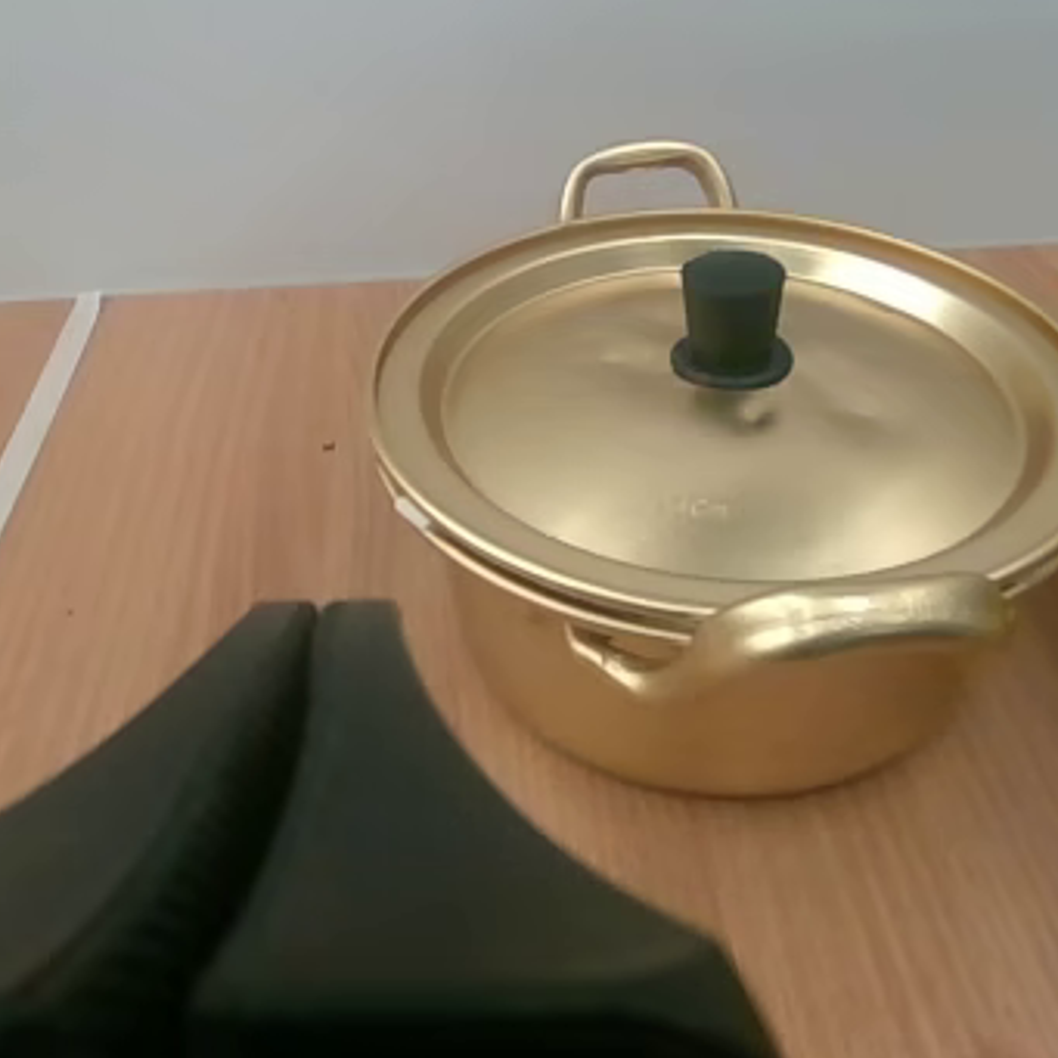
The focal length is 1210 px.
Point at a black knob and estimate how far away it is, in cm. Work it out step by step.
Location: (730, 321)
Opposite edges: (732, 249), (732, 389)
Apparent span = 389 - 249 = 140 px
Actual span: about 3.2 cm
Depth = focal length * actual span / apparent span = 1210 * 3.2 / 140 = 27.7 cm
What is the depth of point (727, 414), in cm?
27.0
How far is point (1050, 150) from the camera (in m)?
0.47
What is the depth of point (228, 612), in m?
0.33
